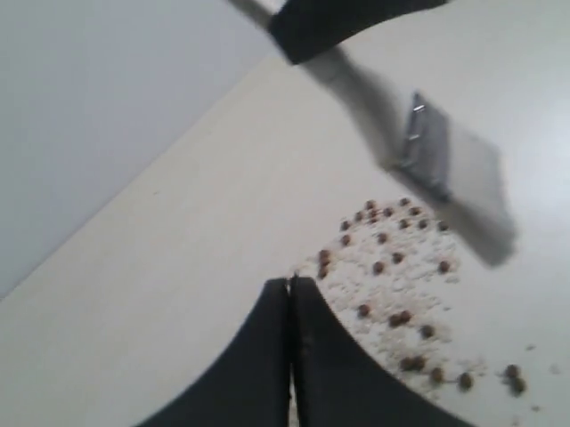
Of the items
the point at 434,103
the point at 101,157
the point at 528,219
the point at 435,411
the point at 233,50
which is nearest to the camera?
the point at 435,411

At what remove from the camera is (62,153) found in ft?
1.596

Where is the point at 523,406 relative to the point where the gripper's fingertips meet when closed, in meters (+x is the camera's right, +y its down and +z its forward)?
(0.128, 0.083, 0.119)

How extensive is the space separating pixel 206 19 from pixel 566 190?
470mm

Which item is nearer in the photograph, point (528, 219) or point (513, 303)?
point (513, 303)

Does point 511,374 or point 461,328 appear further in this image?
point 461,328

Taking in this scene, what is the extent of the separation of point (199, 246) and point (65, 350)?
0.144 m

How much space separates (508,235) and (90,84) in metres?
0.442

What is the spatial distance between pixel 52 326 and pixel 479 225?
0.389m

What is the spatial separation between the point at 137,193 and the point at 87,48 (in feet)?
0.561

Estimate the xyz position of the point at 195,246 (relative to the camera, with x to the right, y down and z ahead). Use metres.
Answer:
(-0.086, 0.052, 0.426)

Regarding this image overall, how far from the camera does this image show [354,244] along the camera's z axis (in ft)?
1.181

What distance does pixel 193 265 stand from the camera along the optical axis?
407 mm

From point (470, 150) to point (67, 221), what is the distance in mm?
440

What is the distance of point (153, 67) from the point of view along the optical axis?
1.797 feet

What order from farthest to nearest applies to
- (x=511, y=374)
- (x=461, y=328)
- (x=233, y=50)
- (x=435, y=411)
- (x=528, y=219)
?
(x=233, y=50) > (x=528, y=219) > (x=461, y=328) > (x=511, y=374) > (x=435, y=411)

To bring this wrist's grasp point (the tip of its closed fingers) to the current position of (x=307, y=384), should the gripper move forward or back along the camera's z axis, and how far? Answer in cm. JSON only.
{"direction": "back", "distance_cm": 4.9}

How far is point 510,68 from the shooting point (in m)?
0.459

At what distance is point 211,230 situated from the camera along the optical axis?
0.435 meters

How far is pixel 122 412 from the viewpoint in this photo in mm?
321

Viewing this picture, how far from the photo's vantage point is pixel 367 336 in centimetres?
29.7

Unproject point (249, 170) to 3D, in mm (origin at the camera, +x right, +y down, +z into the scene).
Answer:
(-38, -26, 488)

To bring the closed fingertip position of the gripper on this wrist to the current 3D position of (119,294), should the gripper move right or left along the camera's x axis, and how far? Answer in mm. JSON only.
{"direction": "left", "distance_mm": 156}

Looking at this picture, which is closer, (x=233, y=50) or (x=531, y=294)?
(x=531, y=294)

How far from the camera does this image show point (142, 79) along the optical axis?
1.771 feet

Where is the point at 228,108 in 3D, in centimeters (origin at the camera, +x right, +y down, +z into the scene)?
(-7.7, -11.9, 61.4)

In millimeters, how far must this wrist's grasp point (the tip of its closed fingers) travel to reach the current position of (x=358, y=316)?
206
